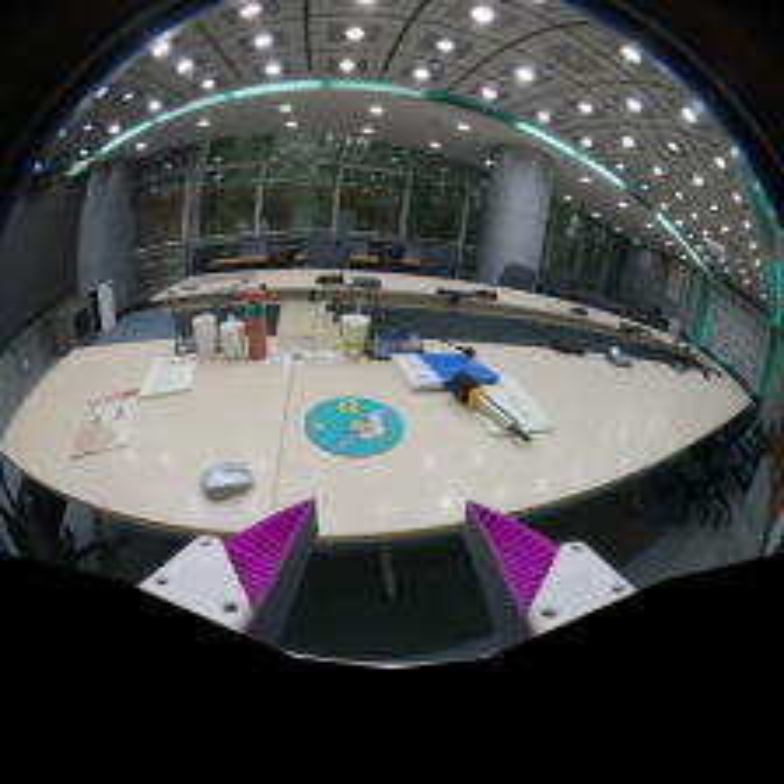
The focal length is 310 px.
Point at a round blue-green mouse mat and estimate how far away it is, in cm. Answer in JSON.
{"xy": [355, 428], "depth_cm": 66.9}
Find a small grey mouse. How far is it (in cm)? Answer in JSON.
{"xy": [229, 481], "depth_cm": 45.1}
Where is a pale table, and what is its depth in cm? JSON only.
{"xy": [421, 474], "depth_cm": 57.2}
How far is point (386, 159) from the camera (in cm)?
435.3
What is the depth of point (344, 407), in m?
0.740
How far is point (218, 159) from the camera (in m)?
3.442
